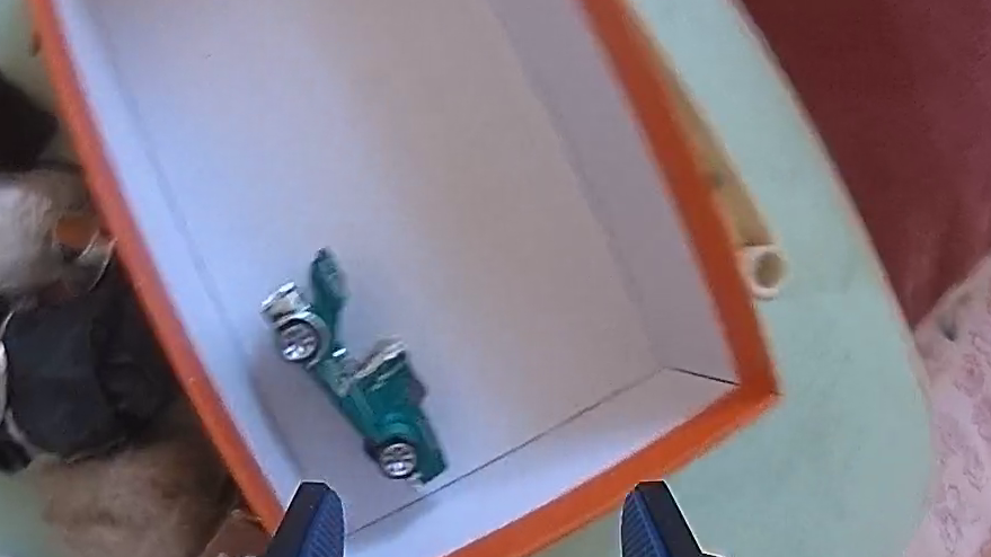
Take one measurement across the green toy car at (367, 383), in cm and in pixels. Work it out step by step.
True size ≈ 6.8 cm
Endpoints: (289, 283), (438, 474)
Size in the image = √((438 - 289)² + (474 - 283)²) = 242 px
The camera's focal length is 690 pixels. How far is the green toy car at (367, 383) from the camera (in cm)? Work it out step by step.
Distance = focal length · true size / size in the image = 690 · 6.8 / 242 = 19.4 cm
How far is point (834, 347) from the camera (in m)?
0.200
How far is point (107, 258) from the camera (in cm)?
16.5
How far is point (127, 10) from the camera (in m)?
0.181
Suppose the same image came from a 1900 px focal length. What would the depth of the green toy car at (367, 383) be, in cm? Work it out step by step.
Distance = focal length · true size / size in the image = 1900 · 6.8 / 242 = 53.4 cm
